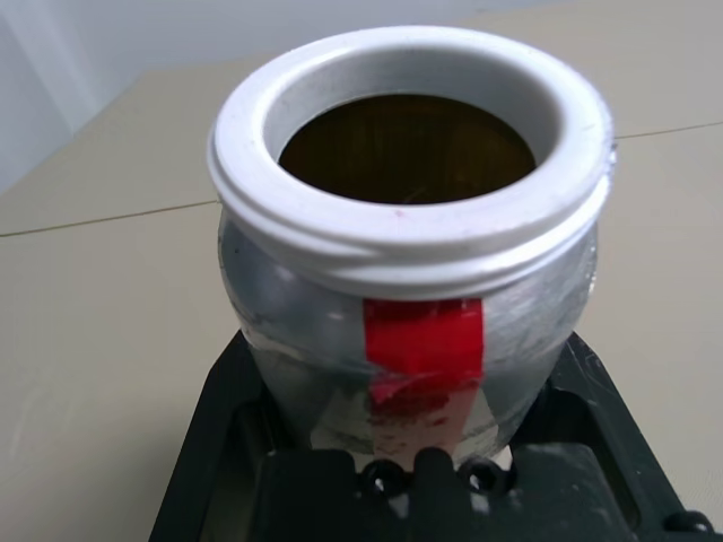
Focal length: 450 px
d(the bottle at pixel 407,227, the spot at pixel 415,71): 4.0 cm
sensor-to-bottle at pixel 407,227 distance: 5.2 cm
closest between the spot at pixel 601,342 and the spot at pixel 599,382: The spot at pixel 599,382
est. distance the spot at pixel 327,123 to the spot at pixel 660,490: 7.8 cm
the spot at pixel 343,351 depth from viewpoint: 5.9 cm
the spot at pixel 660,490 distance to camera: 6.3 cm
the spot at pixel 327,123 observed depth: 8.2 cm
